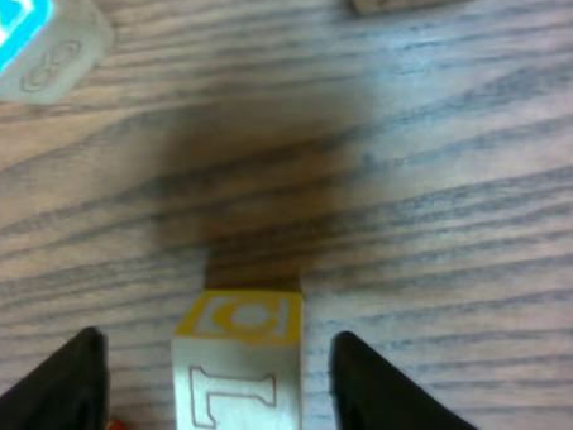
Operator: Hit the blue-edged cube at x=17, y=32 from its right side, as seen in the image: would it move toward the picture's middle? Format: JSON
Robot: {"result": "no"}
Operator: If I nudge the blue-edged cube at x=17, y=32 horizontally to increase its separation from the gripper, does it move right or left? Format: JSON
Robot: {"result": "left"}
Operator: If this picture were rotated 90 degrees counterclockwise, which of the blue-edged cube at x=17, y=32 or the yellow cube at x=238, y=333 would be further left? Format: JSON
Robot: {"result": "the blue-edged cube"}
